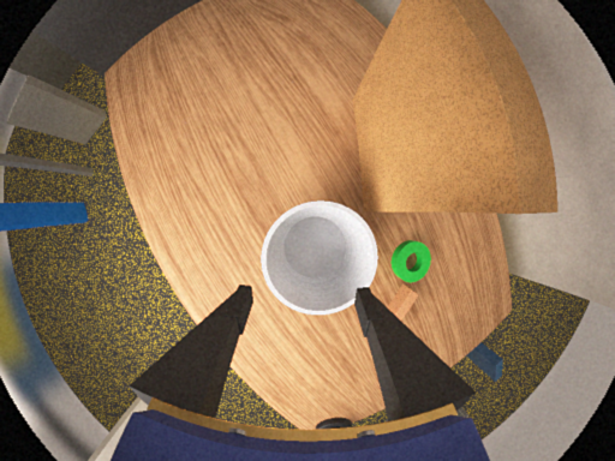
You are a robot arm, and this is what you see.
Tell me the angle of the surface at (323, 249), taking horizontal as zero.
Approx. 0°

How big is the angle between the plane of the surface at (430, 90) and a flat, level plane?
Approx. 90°

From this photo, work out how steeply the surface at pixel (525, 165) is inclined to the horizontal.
Approx. 0°

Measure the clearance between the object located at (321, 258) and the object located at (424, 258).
Approx. 0.071 m

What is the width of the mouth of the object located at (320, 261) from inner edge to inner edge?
Approx. 0.119 m

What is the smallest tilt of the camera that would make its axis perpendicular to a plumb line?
Approx. 85°

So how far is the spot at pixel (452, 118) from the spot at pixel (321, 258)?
Approx. 0.255 m

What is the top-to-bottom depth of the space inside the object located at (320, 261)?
Approx. 0.088 m

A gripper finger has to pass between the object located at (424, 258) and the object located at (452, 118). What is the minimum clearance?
Approx. 0.052 m

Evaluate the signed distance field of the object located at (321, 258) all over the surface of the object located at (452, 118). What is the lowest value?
Approx. 0.027 m

